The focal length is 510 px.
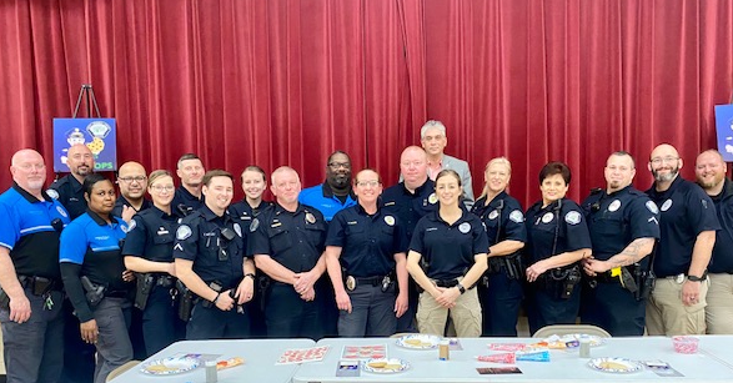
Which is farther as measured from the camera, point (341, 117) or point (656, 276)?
point (341, 117)

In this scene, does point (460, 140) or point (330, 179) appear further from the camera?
point (460, 140)

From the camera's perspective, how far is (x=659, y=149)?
3.50 metres

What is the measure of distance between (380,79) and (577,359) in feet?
10.4

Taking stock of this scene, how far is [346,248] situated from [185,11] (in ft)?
9.98

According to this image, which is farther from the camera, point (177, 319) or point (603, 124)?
point (603, 124)

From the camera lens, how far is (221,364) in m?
2.37

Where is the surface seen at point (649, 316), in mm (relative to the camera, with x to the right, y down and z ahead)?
(2038, 898, 3628)

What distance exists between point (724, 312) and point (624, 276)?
0.85 metres

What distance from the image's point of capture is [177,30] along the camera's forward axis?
5.01 meters

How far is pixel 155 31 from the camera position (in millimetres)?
4980

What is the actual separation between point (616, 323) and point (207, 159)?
382 cm

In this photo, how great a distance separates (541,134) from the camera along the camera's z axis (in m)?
4.61

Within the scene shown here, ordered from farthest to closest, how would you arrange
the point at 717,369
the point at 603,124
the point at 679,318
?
the point at 603,124 > the point at 679,318 > the point at 717,369

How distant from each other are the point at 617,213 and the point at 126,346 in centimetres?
336

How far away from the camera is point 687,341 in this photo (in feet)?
7.91

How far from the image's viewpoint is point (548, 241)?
3452 mm

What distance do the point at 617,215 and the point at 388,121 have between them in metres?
2.17

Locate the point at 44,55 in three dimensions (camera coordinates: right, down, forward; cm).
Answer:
(-315, -133, 507)

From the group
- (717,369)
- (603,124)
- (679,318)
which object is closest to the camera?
(717,369)

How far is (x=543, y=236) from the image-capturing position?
3.46m

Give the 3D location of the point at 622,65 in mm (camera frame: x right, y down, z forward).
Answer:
(2303, -1134, 4561)

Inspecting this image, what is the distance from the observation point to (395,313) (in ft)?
11.6
